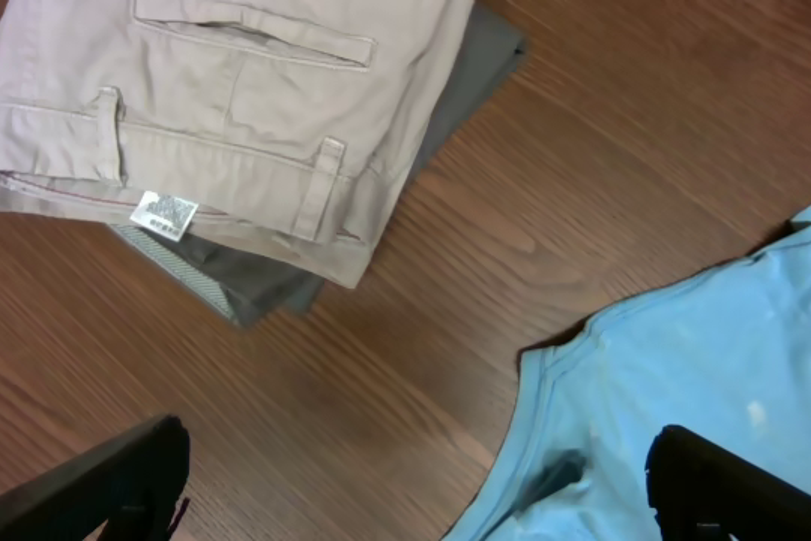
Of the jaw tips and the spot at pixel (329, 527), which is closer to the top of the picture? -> The jaw tips are closer to the top edge than the spot at pixel (329, 527).
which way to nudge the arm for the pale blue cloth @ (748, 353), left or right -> The pale blue cloth @ (748, 353)? right.
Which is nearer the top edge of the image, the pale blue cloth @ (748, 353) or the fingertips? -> The pale blue cloth @ (748, 353) is nearer the top of the image than the fingertips.
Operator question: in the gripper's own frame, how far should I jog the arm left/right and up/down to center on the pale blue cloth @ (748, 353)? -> Go 20.8 cm right and 11.0 cm down.
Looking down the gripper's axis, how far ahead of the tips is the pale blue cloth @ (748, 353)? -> 18.4 cm or so.
